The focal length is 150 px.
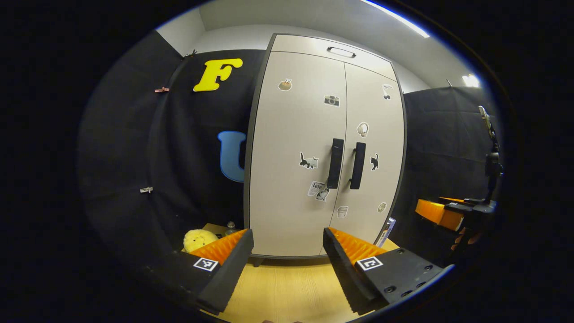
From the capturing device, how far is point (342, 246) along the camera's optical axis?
0.333 ft

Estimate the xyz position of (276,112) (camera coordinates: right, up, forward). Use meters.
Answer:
(-0.028, 0.151, 0.360)

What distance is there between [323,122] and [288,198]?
0.853ft

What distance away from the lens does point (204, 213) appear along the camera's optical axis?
0.744 meters

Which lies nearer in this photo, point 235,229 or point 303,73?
point 303,73

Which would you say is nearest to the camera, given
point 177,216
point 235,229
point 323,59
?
point 323,59

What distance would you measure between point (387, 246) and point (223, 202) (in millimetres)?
1007

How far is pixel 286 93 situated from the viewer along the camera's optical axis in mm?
356

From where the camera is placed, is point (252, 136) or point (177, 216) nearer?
point (252, 136)

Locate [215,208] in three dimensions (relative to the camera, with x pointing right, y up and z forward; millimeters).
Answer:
(-427, -315, 749)

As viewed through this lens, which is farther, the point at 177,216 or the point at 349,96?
the point at 177,216

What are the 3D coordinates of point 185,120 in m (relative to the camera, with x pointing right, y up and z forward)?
(-0.587, 0.280, 0.649)

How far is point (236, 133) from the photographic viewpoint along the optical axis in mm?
716

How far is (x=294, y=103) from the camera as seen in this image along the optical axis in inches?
14.20

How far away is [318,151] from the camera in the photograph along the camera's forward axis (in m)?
0.377

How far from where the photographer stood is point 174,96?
0.589 meters

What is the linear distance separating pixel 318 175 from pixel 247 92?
2.149ft

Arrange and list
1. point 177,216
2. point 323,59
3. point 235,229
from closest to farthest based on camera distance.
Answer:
point 323,59 < point 235,229 < point 177,216

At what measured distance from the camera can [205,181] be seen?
0.723 meters

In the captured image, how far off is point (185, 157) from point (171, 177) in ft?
0.607

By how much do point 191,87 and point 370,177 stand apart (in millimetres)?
1056

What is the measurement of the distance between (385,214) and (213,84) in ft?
3.712

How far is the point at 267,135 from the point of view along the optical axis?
36.6cm
